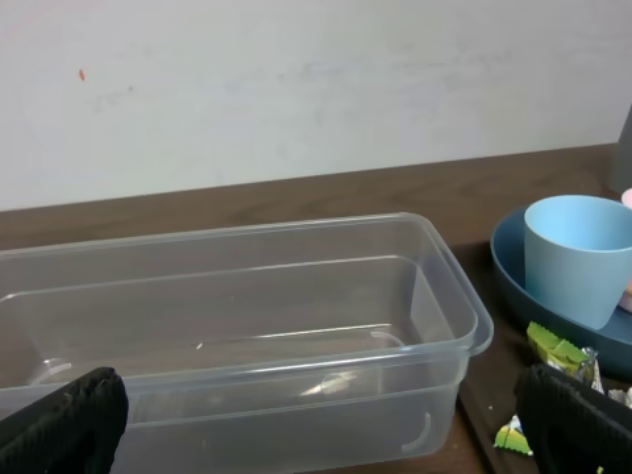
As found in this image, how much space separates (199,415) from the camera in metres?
0.21

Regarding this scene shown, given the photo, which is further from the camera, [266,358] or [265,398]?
[266,358]

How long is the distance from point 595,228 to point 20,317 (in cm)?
43.3

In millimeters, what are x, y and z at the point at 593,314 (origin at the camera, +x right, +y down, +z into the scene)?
(196, 54, 299)

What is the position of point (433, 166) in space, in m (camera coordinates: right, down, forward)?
(0.171, -0.102, 0.619)

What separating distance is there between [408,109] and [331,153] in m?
0.12

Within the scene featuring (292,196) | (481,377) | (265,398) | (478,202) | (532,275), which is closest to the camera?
(265,398)

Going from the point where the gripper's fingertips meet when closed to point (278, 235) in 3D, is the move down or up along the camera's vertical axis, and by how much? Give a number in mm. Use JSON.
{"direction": "up", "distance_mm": 35}

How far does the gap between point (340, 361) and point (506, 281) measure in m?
0.17

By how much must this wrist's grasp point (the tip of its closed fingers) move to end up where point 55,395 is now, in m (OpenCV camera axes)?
(-0.046, -0.006, -0.020)

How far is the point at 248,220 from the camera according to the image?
1.704 ft

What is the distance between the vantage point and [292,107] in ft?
1.86

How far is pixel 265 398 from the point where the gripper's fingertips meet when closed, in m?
0.12

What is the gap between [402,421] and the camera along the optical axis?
0.23m

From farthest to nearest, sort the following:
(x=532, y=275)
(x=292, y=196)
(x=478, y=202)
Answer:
(x=292, y=196)
(x=478, y=202)
(x=532, y=275)

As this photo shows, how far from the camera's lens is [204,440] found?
0.22 m

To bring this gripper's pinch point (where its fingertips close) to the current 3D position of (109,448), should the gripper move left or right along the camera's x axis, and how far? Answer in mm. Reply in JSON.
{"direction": "left", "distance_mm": 44}

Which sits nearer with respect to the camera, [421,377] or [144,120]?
[421,377]

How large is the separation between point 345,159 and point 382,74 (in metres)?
0.12

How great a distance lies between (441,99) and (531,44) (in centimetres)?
13.4

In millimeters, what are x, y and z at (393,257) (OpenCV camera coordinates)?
(56, 15, 310)

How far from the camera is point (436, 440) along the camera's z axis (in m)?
0.24

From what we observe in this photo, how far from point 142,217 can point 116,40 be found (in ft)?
0.70

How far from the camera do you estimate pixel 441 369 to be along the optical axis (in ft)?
0.67

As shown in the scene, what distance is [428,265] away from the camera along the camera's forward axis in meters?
0.27

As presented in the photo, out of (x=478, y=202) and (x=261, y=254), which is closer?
(x=261, y=254)

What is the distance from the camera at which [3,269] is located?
293mm
